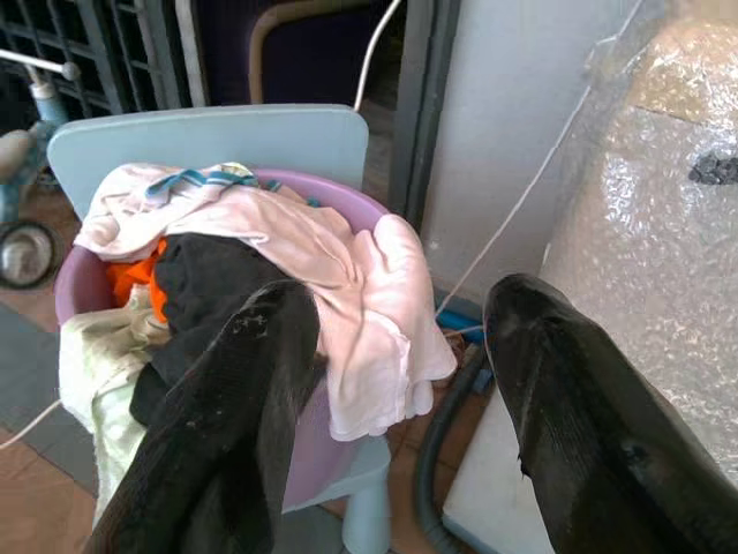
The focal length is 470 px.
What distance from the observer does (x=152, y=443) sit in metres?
0.06

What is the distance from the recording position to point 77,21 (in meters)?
1.24

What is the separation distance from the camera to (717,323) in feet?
1.09

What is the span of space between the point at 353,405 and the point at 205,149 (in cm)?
36.8

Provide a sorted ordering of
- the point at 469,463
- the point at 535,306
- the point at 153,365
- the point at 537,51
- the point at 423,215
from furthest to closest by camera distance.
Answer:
the point at 423,215
the point at 537,51
the point at 469,463
the point at 153,365
the point at 535,306

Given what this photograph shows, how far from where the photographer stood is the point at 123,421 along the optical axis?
33.1 centimetres

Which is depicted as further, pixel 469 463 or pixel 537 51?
pixel 537 51

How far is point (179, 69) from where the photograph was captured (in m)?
1.25

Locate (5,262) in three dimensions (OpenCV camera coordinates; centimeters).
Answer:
(-85.4, -3.6, 108.4)

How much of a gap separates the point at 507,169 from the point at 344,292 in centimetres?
66.2

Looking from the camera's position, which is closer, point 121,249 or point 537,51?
point 121,249

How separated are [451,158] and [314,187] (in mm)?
521

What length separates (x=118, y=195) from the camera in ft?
1.58

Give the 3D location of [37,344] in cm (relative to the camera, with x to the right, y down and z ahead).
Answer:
(-75.4, 14.9, 104.9)

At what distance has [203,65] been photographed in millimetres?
1346

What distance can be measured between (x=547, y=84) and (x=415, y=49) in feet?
0.83

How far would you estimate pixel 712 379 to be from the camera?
342 mm
